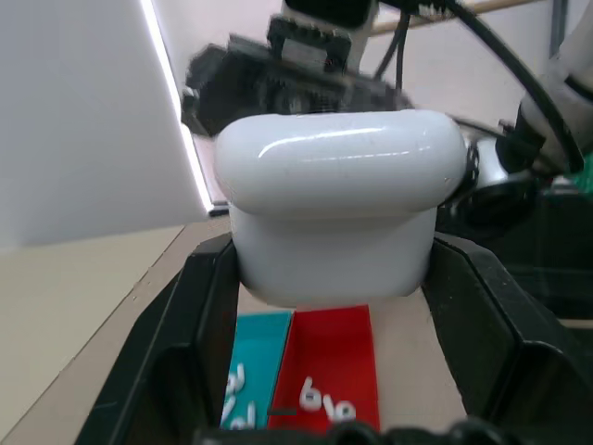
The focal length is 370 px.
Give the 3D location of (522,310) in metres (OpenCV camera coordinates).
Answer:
(0.039, 0.015, 0.063)

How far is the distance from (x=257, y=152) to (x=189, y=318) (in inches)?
1.28

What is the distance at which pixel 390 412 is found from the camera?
0.811 ft

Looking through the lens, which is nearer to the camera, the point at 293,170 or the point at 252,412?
the point at 293,170

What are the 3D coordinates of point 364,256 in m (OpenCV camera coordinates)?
(0.016, 0.008, 0.088)

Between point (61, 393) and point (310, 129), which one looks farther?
point (61, 393)

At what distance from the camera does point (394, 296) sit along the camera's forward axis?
9.2 cm

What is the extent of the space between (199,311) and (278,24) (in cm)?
12.9

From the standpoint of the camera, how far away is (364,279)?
0.298ft

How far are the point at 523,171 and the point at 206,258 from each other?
30.5 centimetres

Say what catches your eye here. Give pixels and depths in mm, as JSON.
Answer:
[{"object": "white case", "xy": [337, 198], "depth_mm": 72}]

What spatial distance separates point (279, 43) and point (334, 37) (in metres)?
0.025

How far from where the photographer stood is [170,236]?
64.8cm

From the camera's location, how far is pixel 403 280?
9.0cm

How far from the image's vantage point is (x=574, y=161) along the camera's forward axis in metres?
0.254

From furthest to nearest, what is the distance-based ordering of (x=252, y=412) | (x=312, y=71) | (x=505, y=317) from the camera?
(x=252, y=412), (x=312, y=71), (x=505, y=317)

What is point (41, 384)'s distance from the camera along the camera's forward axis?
1.139 ft

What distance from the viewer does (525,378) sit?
61mm
